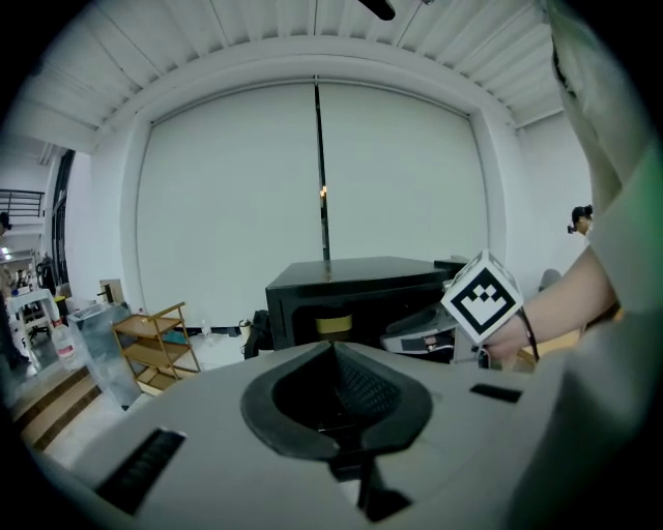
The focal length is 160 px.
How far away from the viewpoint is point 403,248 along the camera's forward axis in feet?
3.901

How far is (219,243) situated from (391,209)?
1.346 m

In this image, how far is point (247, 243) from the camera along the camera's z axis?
106.7 centimetres

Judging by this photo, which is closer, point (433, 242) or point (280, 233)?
point (280, 233)

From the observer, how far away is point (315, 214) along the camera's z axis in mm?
1094

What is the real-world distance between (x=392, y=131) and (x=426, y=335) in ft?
5.071

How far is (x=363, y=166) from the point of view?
3.493 ft

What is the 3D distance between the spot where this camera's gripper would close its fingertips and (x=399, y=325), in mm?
192

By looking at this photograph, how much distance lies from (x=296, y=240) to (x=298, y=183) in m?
0.419

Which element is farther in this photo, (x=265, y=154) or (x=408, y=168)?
(x=408, y=168)

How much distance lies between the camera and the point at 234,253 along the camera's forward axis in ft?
3.493

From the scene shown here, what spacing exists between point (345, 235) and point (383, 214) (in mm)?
342

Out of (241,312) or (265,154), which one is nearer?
(265,154)

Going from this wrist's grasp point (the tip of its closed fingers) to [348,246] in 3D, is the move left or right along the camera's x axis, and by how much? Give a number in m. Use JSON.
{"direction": "right", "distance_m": 0.123}

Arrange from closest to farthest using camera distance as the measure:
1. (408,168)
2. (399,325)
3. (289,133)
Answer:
(399,325) → (289,133) → (408,168)

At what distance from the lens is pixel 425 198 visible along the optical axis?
1.149 metres

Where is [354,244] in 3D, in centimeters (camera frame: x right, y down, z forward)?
(17.8, -14.6, 114.2)

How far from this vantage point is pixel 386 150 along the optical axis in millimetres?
1061

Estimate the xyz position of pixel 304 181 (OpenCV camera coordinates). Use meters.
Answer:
(-0.194, -0.603, 1.052)

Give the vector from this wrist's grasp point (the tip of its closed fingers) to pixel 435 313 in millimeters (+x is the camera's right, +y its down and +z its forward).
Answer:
(151, 21, 97)

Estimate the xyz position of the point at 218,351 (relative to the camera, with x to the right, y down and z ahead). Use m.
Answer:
(-0.887, 0.687, 0.984)

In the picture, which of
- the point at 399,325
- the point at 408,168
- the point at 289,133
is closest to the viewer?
the point at 399,325

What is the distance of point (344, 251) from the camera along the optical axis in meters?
1.141

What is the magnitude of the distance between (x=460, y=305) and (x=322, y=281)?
0.595 ft

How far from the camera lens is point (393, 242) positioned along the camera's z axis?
1.172 metres

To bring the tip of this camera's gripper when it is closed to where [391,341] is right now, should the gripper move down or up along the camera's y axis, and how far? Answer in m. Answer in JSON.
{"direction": "down", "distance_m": 0.061}

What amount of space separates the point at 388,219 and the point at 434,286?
3.310 feet
